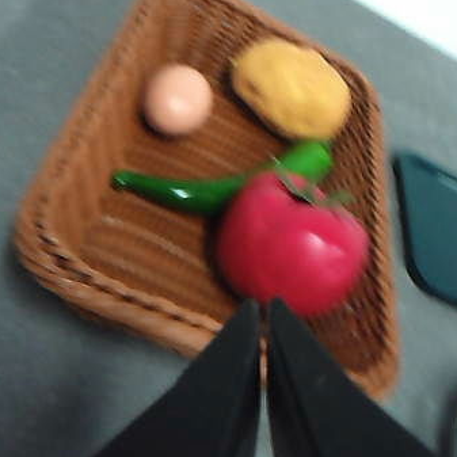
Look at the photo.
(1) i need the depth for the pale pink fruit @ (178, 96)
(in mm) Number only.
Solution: 377
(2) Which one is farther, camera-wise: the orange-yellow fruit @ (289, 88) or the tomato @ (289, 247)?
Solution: orange-yellow fruit
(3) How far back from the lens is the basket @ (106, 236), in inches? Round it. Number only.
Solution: 13
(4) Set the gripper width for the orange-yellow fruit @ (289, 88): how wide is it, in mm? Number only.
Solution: 64
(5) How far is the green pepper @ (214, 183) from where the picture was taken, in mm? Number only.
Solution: 368
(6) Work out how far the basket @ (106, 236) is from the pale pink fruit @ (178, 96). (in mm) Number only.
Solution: 98
